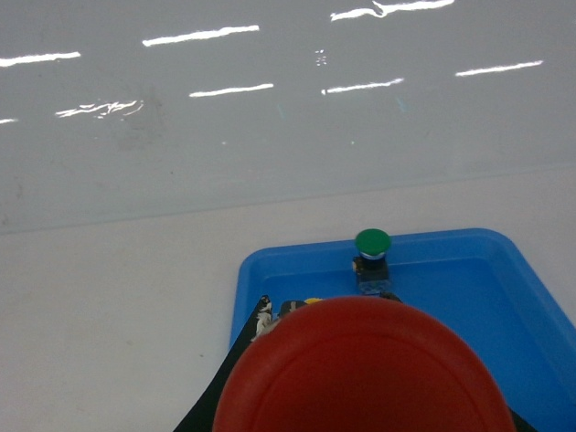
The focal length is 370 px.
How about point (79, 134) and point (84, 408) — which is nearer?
point (84, 408)

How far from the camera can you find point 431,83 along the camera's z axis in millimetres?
548

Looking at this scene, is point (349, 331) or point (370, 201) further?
point (370, 201)

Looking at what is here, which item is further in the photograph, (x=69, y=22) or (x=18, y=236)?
(x=18, y=236)

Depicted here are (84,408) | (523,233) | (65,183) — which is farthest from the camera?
(65,183)

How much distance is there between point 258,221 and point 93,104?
30.0cm

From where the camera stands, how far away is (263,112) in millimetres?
562

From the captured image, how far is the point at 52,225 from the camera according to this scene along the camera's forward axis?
63.4 cm

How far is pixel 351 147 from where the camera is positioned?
1.913ft

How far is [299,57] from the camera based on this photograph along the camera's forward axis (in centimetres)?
53.2

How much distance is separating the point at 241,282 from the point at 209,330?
0.064 metres

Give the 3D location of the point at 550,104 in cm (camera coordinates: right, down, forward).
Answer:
(40.2, -17.1, 56.0)

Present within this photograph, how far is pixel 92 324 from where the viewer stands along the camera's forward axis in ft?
1.460

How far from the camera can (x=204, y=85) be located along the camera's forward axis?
0.547 metres

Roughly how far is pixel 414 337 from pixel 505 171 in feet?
2.066

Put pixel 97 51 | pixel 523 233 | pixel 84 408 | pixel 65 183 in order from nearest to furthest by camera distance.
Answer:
pixel 84 408
pixel 523 233
pixel 97 51
pixel 65 183

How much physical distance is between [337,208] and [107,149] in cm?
37.0

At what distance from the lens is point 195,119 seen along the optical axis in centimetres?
56.6

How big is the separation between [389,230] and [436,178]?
162 millimetres

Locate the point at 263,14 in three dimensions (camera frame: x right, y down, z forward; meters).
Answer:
(-0.033, -0.275, 0.510)

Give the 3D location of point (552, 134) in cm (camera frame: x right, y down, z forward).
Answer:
(41.7, -12.9, 57.6)

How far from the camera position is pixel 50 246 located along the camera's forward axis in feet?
1.912

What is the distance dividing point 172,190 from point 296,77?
0.266m
